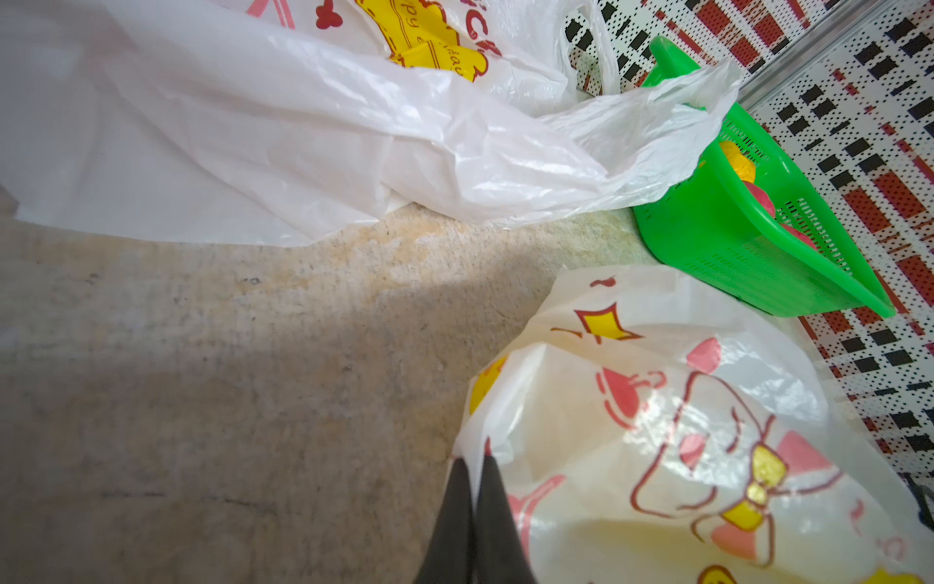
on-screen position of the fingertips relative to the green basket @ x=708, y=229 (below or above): below
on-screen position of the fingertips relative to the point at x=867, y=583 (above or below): above
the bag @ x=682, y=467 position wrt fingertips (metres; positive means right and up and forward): (+0.062, +0.001, +0.001)
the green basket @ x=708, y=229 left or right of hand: right
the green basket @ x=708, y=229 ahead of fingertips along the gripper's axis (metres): 0.214
